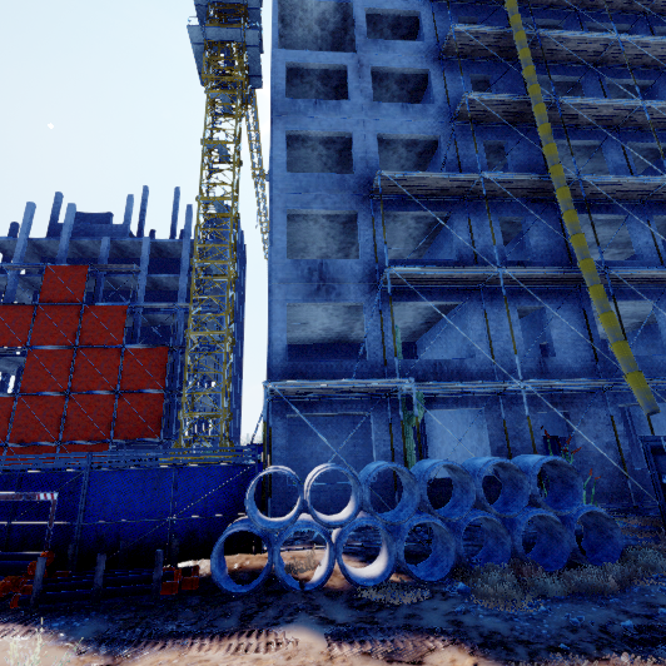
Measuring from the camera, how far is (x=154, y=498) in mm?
9668

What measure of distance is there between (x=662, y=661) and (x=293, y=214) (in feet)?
52.6

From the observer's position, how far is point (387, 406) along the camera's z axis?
46.2 ft

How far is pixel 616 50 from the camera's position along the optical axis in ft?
61.8

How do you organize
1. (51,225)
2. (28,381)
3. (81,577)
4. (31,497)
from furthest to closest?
(51,225), (28,381), (31,497), (81,577)

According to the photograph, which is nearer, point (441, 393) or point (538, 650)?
point (538, 650)

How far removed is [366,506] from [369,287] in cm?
848

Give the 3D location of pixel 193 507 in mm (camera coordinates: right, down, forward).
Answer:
(-3302, 4094, 9701)

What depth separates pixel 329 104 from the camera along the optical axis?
17.5 meters

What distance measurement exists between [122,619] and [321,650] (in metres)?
3.69

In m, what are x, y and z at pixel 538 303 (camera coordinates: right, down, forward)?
(8.07, -1.20, 15.76)

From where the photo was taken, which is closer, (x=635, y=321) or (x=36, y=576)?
(x=36, y=576)

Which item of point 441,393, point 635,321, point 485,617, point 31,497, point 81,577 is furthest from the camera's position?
point 635,321

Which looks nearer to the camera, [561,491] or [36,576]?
[36,576]

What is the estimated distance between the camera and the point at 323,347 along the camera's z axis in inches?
893

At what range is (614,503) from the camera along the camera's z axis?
13970 millimetres

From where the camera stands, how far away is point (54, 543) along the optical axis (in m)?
9.42

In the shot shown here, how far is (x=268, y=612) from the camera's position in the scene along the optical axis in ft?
24.3

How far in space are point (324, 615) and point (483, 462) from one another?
4.61 m

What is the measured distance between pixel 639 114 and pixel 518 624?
69.9 feet

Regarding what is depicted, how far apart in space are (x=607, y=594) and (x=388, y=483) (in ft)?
21.9

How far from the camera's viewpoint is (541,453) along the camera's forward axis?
14.2 metres

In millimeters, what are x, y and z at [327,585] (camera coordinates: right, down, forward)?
(-116, 5019, 8351)
